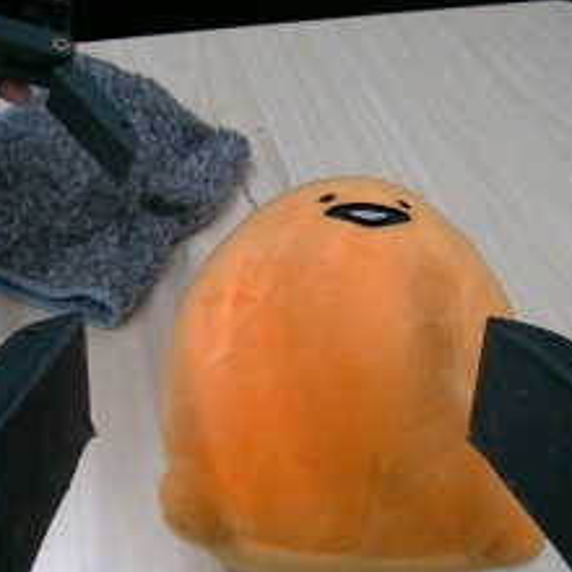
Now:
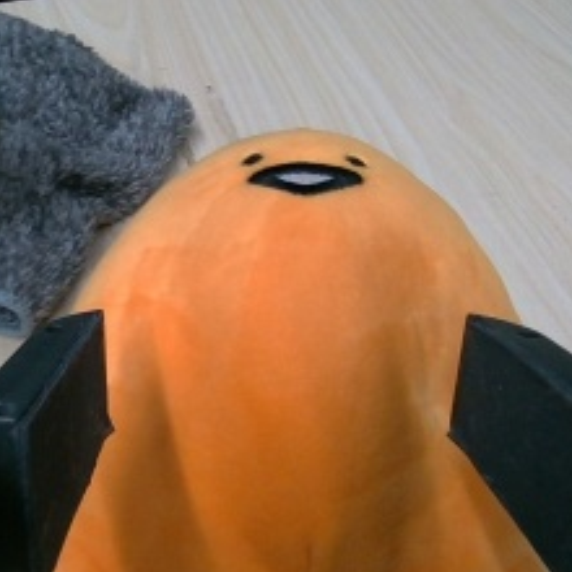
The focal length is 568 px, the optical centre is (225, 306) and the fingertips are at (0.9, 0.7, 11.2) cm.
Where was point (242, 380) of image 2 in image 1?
[330, 352]
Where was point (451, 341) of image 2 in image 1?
[471, 339]
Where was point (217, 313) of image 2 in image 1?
[309, 306]
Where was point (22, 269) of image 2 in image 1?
[114, 271]
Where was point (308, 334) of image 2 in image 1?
[375, 323]
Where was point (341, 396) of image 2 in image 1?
[398, 367]
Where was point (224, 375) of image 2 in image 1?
[317, 349]
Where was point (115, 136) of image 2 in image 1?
[187, 166]
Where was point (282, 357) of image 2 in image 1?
[358, 338]
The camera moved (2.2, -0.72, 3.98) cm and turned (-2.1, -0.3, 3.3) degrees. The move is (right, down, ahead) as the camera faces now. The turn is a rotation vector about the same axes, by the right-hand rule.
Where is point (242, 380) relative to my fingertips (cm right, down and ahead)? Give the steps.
Match in image 1: (330, 352)
Lens distortion: small
Without the rotation = (330, 352) rotated by (2.1, 0.3, -3.3) degrees = (335, 325)
Parallax in x = 335 - 242 = 93 px
Pixels from centre = 335 - 225 = 110 px
Depth = (focal length * move right - pixels from centre * move ahead) / parallax = (568 * 2.2 - 110 * 3.98) / 93 = (1249.6 - 437.8) / 93 = 811.8 / 93 = 8.7 cm
Right of the camera = (x - centre x) * depth / focal length = (242 - 225) * 8.7 / 568 = 0.3 cm
Down from the camera = (y - centre y) * depth / focal length = (380 - 306) * 8.7 / 568 = 1.1 cm
Offset = (right, down, depth) - fingertips = (0.3, 1.1, 8.7) - (0.9, 0.7, 11.2) = (-0.6, 0.4, -2.5) cm
Between the fingers? maybe
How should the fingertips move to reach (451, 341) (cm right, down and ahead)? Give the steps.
Match in image 1: (471, 339)
Lens distortion: small
Without the rotation = (471, 339) rotated by (2.1, 0.3, -3.3) degrees = (475, 304)
Parallax in y = 304 - 341 = -37 px
Pixels from centre = 304 - 306 = -2 px
Depth = (focal length * move down - pixels from centre * move ahead) / parallax = (568 * (-0.72) - (-2) * 3.98) / (-37) = (-408.96 - (-7.96)) / (-37) = -401 / (-37) = 10.8 cm
Right of the camera = (x - centre x) * depth / focal length = (451 - 225) * 10.8 / 568 = 4.3 cm
Down from the camera = (y - centre y) * depth / focal length = (341 - 306) * 10.8 / 568 = 0.7 cm
Offset = (right, down, depth) - fingertips = (4.3, 0.7, 10.8) - (0.9, 0.7, 11.2) = (3.4, 0.0, -0.4) cm
Between the fingers? maybe
